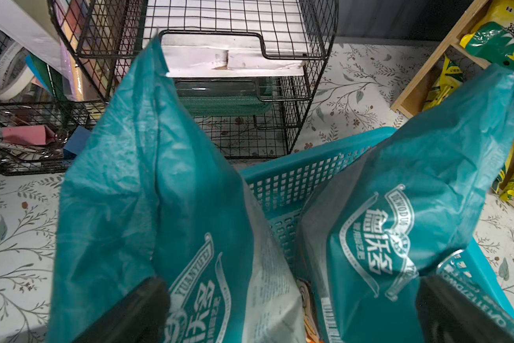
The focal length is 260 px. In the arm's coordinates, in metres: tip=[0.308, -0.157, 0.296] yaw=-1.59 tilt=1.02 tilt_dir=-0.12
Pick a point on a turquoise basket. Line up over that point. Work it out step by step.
Turquoise basket: pixel (283, 179)
Spot straight below the gripper: (255, 303)
Gap right in the picture: about 0.024 m
Gap up in the picture: about 0.125 m
Picture right, in the arm's axes = (cos(yaw), sin(yaw)) = (cos(-1.59), sin(-1.59)) = (-0.019, -1.000)
Picture up, in the arm's axes = (-sin(yaw), cos(yaw)) = (1.000, -0.019)
Move = gap right * picture right + gap up * picture up = 0.024 * (-0.019, -1.000) + 0.125 * (1.000, -0.019) = (0.125, -0.026) m
New position = tip + move = (0.308, -0.157) + (0.125, -0.026) = (0.433, -0.183) m
Distance to move = sqrt(0.125^2 + (-0.026)^2) = 0.128 m
Lined up before moving (within 0.02 m)? 0.128 >= 0.02, so no
